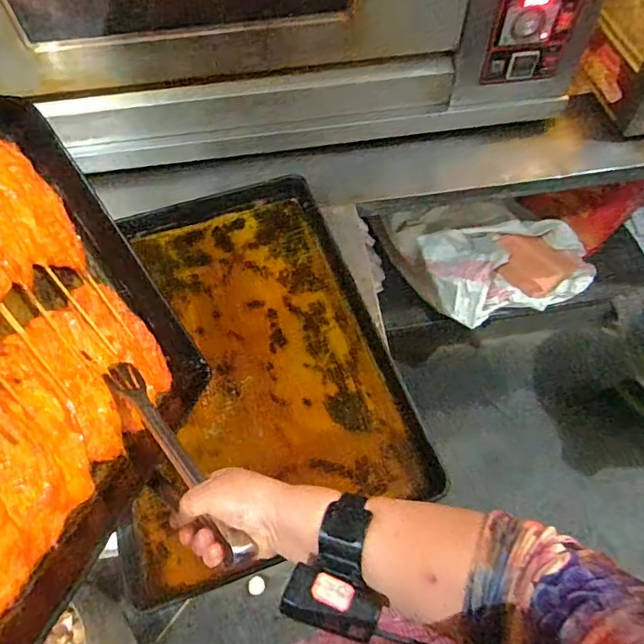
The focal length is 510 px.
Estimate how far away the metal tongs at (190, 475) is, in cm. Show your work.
Endpoints: (114, 365), (250, 557)
True span ≈ 23.1 cm
Span in the image = √((250 - 114)² + (557 - 365)²) = 235 px
Distance from the camera = focal length · true span / span in the image = 510 · 23.1 / 235 = 50.1 cm
